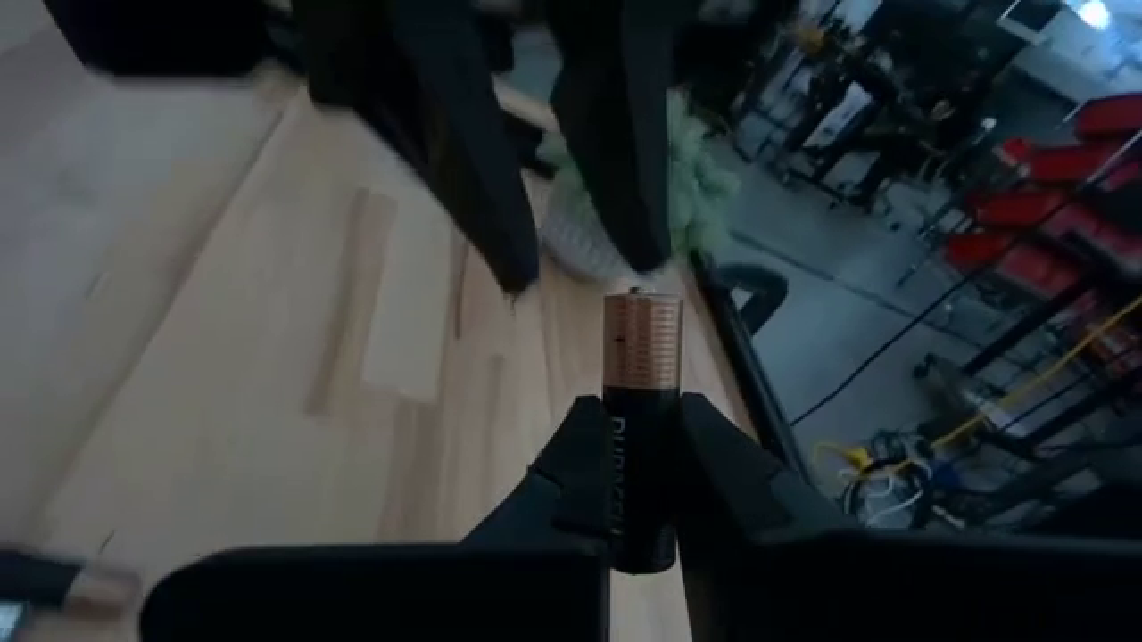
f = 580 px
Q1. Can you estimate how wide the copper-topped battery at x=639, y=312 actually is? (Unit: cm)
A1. 1.3 cm

